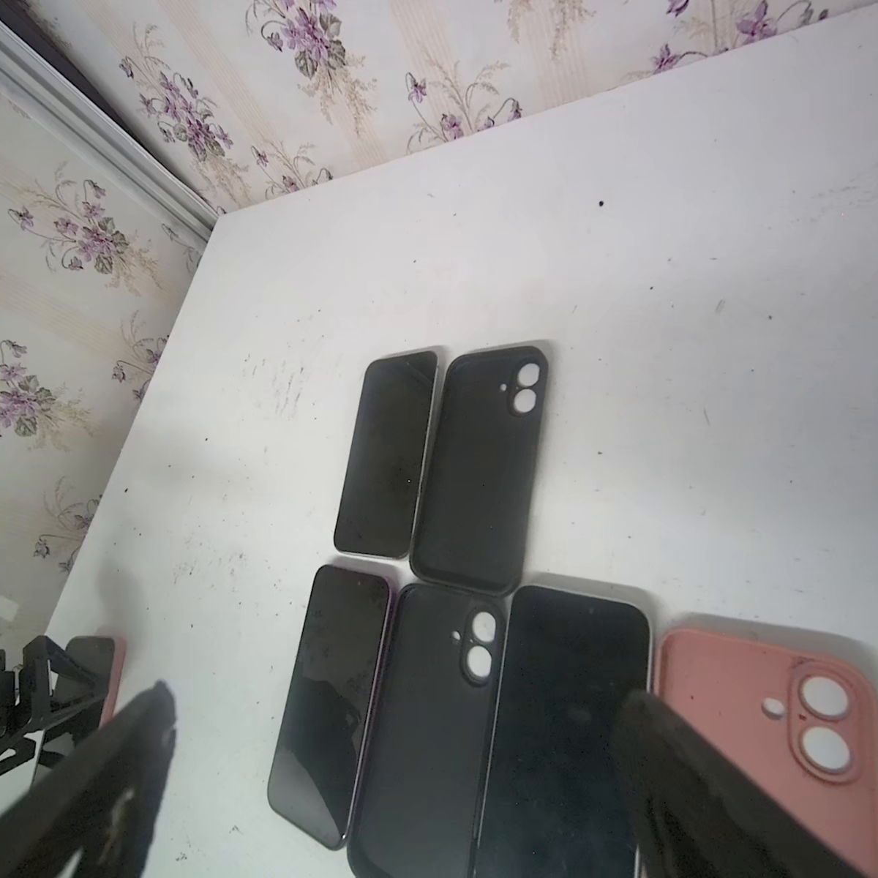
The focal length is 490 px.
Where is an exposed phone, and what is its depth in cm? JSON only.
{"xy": [388, 437], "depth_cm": 37.2}
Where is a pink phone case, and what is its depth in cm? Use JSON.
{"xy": [719, 678], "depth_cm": 21.8}
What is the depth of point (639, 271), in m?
0.312
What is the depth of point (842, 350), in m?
0.238
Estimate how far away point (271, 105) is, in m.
0.543
